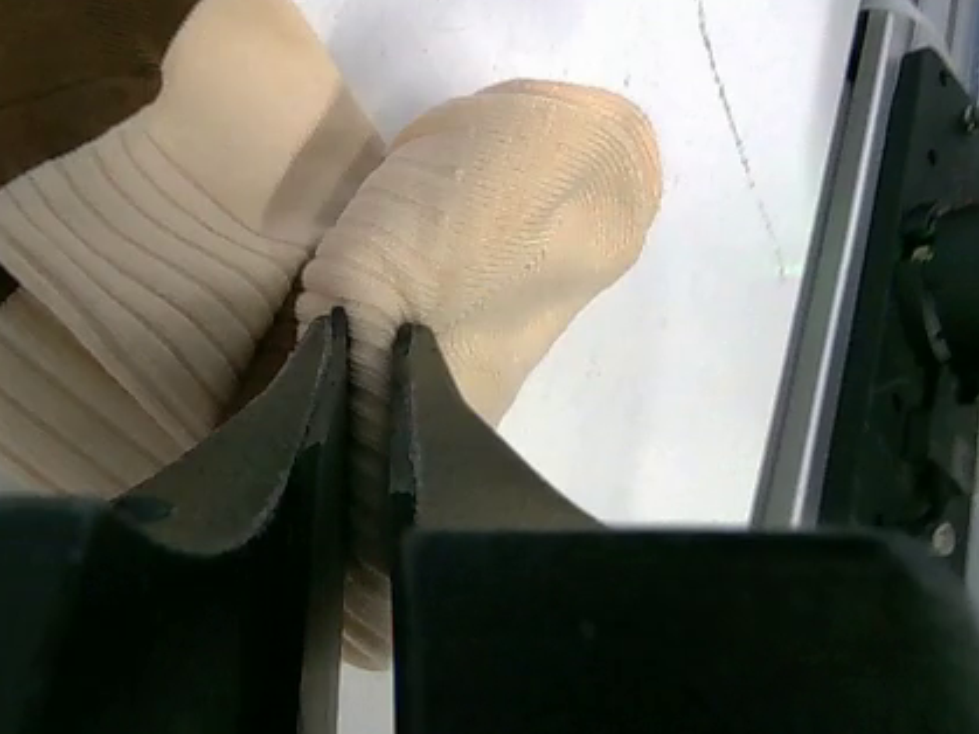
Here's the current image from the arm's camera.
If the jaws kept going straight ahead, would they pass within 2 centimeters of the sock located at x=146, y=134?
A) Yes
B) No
B
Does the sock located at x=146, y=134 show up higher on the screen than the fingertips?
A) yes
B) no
A
